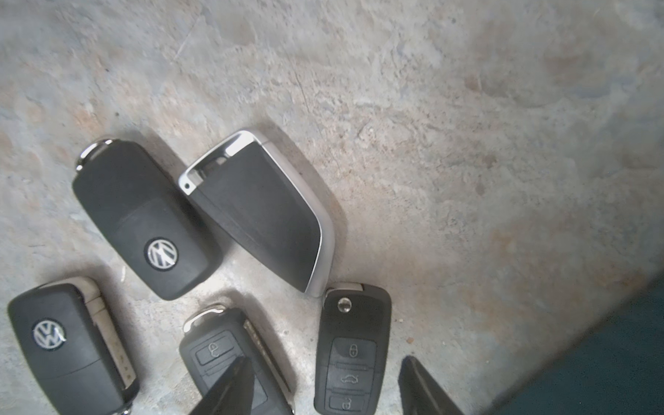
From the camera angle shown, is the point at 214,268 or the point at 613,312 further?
the point at 613,312

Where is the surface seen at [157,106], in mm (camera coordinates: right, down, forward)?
(-83, -45, 118)

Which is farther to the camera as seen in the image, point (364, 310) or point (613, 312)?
point (613, 312)

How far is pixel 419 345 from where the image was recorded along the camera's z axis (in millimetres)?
136

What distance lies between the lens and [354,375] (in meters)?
0.117

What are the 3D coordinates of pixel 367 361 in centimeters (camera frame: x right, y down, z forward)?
(1.7, 7.0, 11.7)

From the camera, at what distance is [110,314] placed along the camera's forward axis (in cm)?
12.3

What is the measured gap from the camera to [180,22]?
0.383ft

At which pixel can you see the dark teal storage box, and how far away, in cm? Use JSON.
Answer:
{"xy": [612, 366], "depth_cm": 13.0}

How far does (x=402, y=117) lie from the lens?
0.128 metres

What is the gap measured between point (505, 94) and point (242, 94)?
5.14 inches

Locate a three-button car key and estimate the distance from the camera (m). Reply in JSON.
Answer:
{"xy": [351, 355], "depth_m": 0.117}

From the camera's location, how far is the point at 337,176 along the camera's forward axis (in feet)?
0.417

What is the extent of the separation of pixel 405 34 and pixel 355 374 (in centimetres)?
15.5

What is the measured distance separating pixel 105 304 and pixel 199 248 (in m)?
0.066

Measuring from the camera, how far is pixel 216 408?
2.53 inches

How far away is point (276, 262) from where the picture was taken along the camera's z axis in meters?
0.115

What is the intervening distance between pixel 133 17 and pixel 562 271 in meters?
0.247
